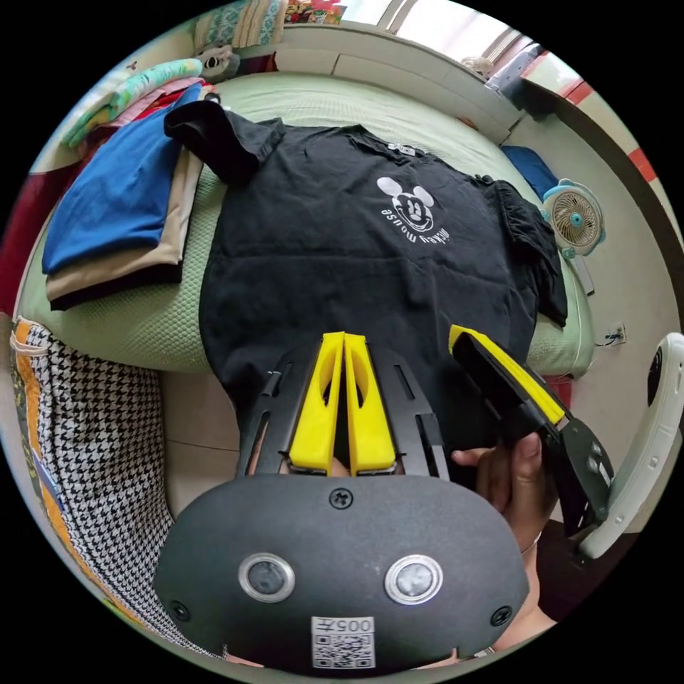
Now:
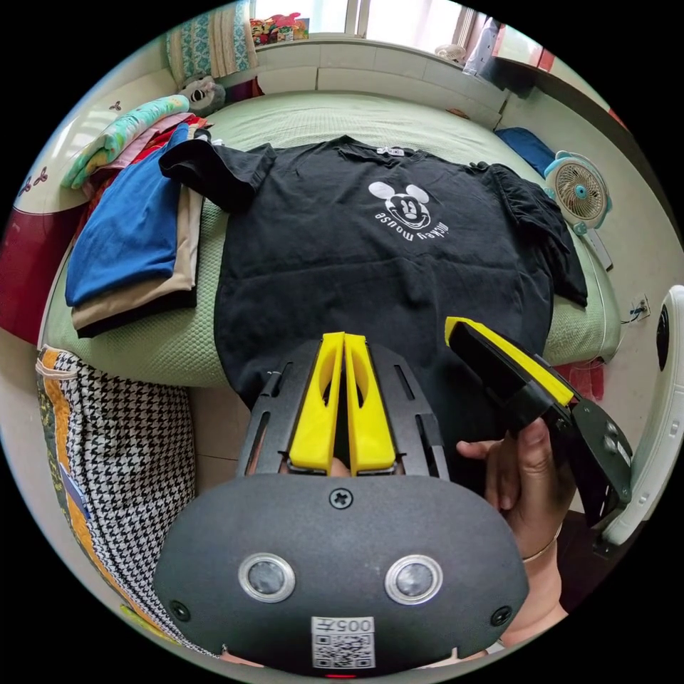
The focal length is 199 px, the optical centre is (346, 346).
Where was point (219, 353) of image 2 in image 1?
[202, 338]
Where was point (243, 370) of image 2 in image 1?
[229, 359]
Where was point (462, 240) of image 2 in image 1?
[460, 249]
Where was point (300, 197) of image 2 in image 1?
[306, 178]
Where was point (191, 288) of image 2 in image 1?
[177, 262]
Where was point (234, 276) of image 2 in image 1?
[226, 253]
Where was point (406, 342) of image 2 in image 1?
[402, 343]
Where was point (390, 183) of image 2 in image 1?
[399, 181]
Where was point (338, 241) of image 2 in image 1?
[343, 232]
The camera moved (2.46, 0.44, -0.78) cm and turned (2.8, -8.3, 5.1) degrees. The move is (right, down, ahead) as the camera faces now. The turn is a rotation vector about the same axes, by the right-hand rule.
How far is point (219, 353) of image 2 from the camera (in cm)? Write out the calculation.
Same point in image 1: (202, 338)
Lens distortion: too large to triangulate
Estimated depth ≈ 19.7 cm
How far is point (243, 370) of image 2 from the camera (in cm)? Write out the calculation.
Same point in image 1: (229, 359)
Lens distortion: too large to triangulate
Estimated depth ≈ 19.2 cm
